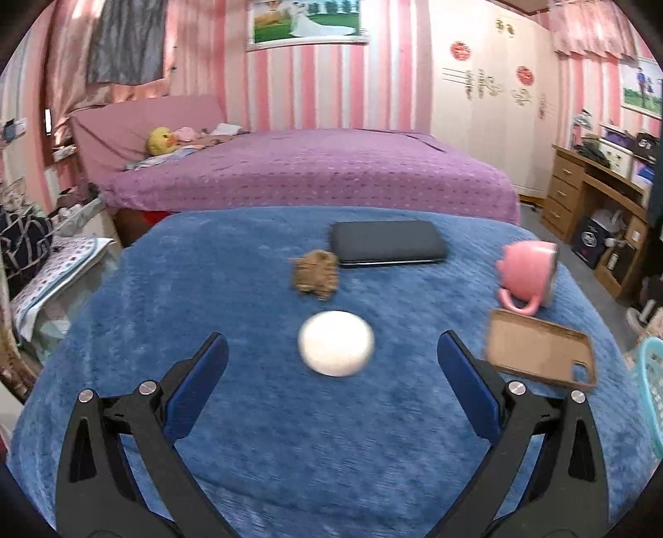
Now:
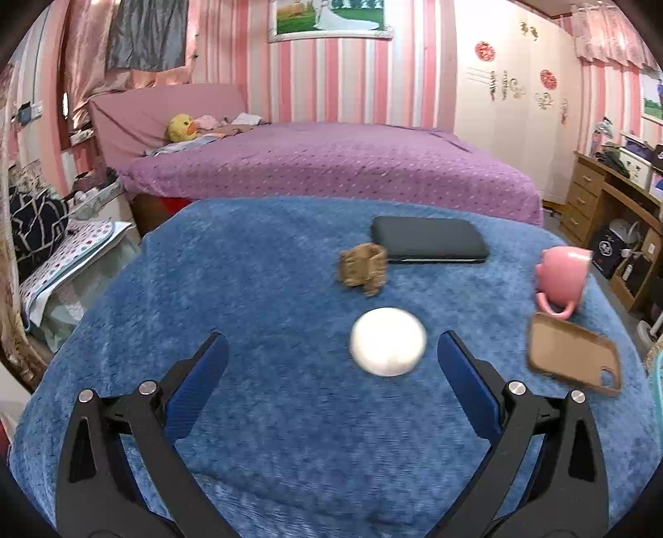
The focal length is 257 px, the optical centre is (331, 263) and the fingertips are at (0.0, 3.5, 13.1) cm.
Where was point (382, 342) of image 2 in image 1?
[329, 343]
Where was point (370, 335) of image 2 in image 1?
[316, 337]
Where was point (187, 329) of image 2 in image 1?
[157, 336]
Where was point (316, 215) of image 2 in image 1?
[279, 224]
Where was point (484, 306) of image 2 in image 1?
[440, 305]
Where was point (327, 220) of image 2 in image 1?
[288, 229]
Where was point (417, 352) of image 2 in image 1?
[364, 353]
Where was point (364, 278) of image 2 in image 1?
[316, 283]
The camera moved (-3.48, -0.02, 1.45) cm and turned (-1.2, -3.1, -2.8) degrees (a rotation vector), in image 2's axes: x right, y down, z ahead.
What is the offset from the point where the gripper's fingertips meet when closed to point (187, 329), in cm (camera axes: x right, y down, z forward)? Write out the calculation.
In image 1: (157, 336)
Lens distortion: too large to triangulate
Depth by eye ≈ 20.5 cm
Right of the camera ≈ -13.3 cm
Down from the camera ≈ 6.1 cm
From the fingertips = (right, down, depth) − fingertips = (-13.3, 6.1, 20.5) − (0.0, 3.5, 13.1) = (-13.3, 2.6, 7.4) cm
If I closed now, would that point be between the fingertips? no
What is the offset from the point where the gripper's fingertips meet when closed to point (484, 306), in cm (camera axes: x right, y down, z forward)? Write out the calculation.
In image 1: (440, 305)
Lens distortion: too large to triangulate
Depth by eye ≈ 23.5 cm
Right of the camera ≈ 16.3 cm
Down from the camera ≈ 4.5 cm
From the fingertips = (right, down, depth) − fingertips = (16.3, 4.5, 23.5) − (0.0, 3.5, 13.1) = (16.3, 1.0, 10.4) cm
If I closed now, would that point be between the fingertips? no
